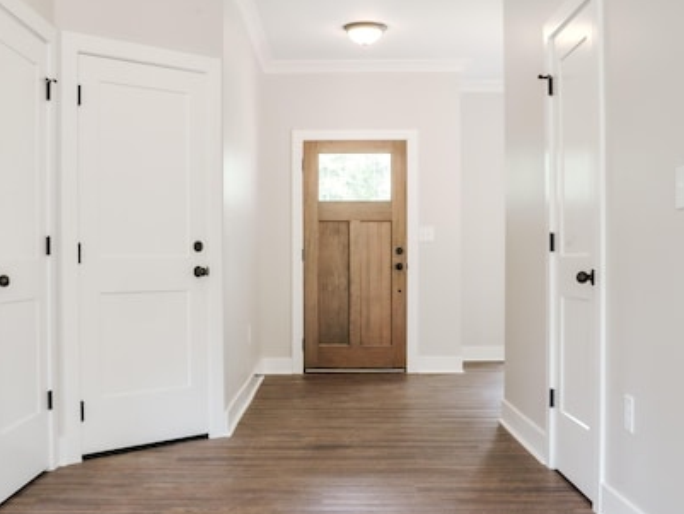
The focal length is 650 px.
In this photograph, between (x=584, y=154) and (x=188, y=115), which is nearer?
(x=584, y=154)

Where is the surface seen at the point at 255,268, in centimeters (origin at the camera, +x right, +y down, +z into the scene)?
(-71, 10, 533)

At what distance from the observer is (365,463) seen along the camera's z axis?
317 centimetres

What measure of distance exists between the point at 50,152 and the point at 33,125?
7.0 inches

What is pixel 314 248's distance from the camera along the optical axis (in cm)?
585

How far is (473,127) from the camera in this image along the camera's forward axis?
647 cm

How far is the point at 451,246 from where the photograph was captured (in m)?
5.88

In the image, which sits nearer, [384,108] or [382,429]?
[382,429]

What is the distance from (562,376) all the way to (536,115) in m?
1.30

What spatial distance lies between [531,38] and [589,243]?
1.34m

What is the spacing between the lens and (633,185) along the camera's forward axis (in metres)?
2.26

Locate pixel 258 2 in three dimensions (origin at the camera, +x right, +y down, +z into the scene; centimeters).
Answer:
(-57, -171, 443)

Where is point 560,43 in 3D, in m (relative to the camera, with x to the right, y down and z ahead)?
(0.99, -0.97, 3.03)

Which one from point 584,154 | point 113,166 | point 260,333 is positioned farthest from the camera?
point 260,333

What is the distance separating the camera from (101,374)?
3.23m

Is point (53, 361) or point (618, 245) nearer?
point (618, 245)

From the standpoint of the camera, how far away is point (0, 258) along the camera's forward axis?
8.42 ft

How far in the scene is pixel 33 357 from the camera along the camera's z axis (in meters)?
2.86

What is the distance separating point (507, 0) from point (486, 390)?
9.07 feet

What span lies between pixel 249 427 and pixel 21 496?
1423 millimetres

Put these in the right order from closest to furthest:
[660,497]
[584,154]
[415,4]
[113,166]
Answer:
[660,497], [584,154], [113,166], [415,4]

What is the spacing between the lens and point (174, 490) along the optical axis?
2752 millimetres

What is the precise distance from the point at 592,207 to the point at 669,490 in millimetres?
1082
